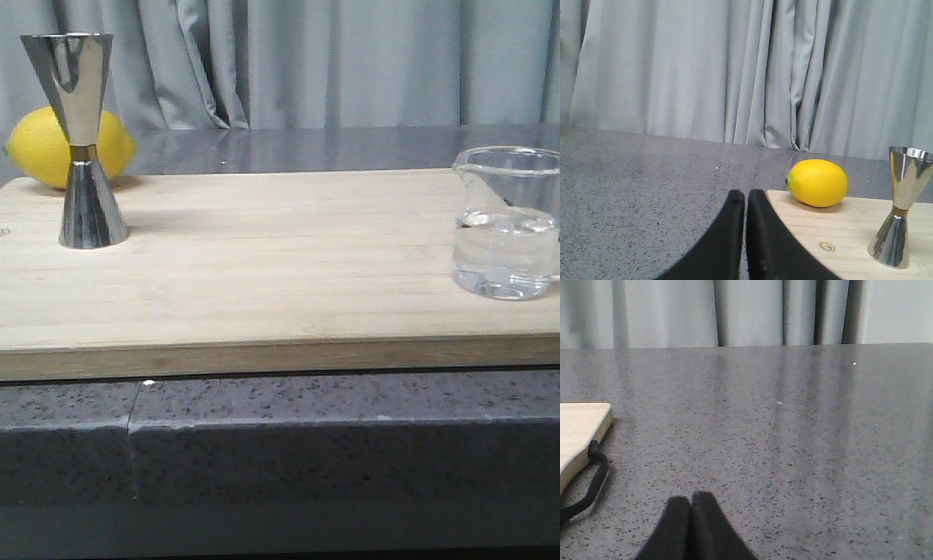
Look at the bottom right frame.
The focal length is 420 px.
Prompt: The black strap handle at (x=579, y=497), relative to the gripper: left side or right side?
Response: Left.

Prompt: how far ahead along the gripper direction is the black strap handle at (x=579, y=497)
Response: 169 millimetres.

